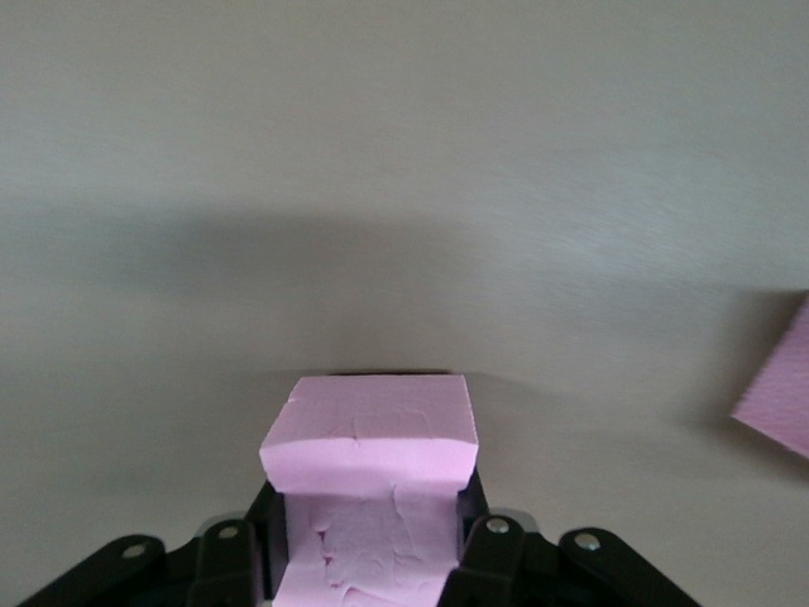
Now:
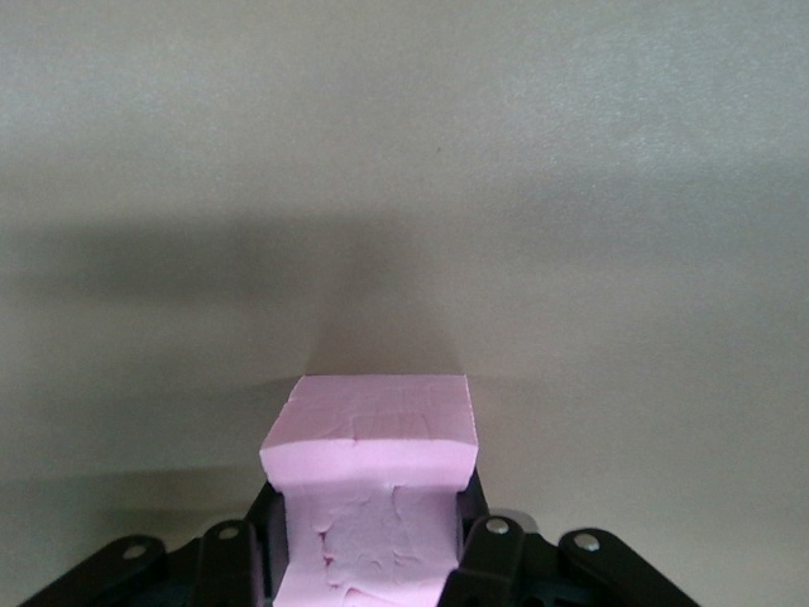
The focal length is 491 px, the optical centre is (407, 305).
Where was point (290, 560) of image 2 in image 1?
moved
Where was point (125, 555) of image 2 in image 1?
on the gripper
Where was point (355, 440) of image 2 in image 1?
moved
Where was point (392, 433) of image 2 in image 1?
moved
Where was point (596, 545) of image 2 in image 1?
on the gripper
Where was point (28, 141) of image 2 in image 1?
out of view
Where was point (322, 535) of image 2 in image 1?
moved
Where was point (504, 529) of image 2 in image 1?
on the gripper
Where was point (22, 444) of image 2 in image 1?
out of view
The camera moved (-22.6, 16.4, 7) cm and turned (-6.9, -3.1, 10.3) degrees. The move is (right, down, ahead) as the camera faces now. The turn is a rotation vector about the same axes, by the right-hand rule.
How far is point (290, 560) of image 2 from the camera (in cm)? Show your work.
In image 1: it moved, so can't triangulate
Depth ~ 13.7 cm
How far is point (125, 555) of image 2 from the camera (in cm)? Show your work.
In image 1: it moves with the camera, so can't triangulate
Depth ~ 10.3 cm
